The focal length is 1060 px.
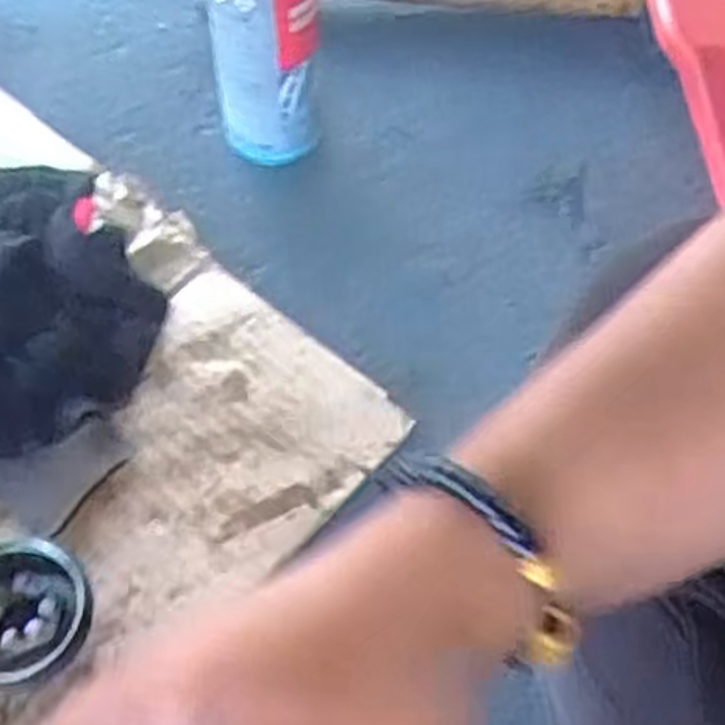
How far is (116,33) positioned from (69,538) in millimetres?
388

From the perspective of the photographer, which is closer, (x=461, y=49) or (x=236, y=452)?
(x=236, y=452)

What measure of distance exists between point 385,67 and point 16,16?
276 millimetres

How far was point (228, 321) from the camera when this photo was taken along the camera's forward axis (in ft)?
2.078

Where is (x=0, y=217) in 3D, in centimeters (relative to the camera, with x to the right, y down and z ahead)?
(-21.9, -8.8, 64.4)

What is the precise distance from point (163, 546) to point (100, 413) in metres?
0.087

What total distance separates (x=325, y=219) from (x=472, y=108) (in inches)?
5.26

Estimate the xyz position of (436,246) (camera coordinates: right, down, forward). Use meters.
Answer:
(0.047, -0.074, 0.676)

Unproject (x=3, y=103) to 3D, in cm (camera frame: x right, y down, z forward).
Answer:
(-24.4, -17.6, 72.1)

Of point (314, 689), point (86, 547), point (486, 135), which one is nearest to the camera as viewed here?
point (314, 689)

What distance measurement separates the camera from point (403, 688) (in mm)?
222

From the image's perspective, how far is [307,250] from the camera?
2.177 ft

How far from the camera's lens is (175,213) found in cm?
67.6

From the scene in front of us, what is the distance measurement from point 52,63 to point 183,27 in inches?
3.83

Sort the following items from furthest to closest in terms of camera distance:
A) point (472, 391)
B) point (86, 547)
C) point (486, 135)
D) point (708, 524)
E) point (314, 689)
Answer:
point (486, 135) > point (472, 391) > point (86, 547) > point (708, 524) > point (314, 689)

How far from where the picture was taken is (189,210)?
67.8 cm

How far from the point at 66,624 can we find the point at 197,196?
0.286 meters

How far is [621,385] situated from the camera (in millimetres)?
259

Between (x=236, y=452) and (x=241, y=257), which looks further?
(x=241, y=257)

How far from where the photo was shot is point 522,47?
0.740 meters

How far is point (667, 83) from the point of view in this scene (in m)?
0.723

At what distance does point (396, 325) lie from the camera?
643 mm

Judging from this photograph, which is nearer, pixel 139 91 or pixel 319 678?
pixel 319 678
